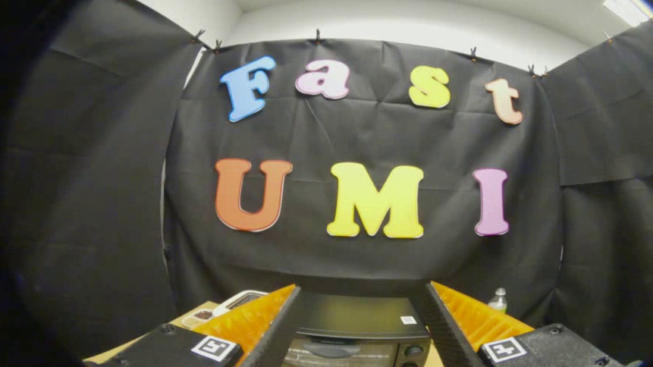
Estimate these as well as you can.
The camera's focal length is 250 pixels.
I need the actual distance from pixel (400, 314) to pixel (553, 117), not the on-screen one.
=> 1347 mm
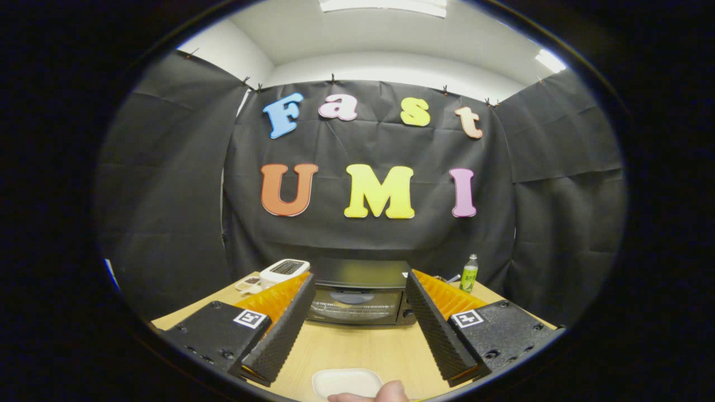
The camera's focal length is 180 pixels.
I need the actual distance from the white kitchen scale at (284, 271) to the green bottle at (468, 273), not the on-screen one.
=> 664 mm
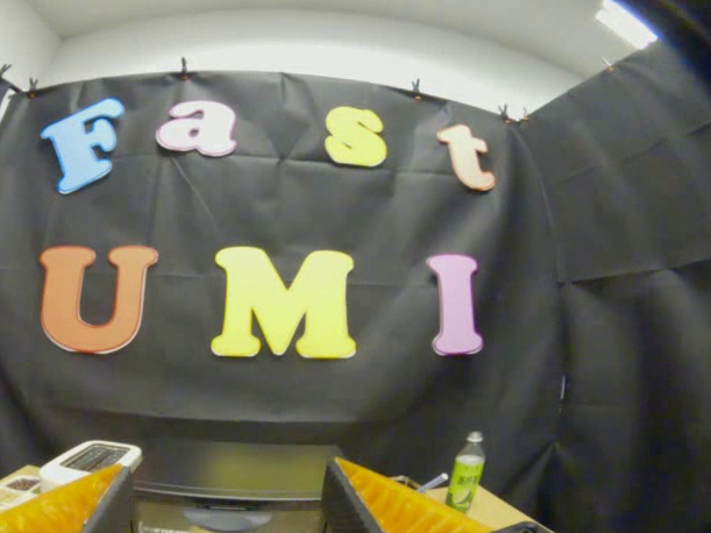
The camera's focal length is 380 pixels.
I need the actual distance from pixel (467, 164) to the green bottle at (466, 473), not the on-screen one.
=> 1092 mm
